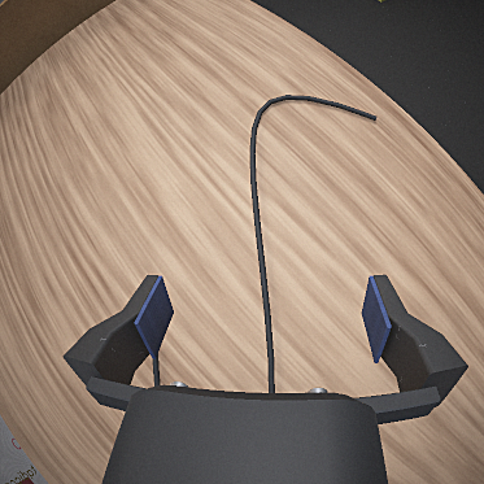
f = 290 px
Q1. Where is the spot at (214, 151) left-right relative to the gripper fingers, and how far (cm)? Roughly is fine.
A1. Left by 5 centimeters

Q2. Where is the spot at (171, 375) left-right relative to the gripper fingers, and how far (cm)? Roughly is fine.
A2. Left by 8 centimeters

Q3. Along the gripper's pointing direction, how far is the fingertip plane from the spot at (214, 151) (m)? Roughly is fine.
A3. 0.15 meters

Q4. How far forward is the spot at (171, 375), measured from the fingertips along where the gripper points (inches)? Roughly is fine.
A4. 1 inch

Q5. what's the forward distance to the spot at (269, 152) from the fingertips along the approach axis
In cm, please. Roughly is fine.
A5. 15 centimeters

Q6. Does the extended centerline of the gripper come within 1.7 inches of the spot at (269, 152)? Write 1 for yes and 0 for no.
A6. 1

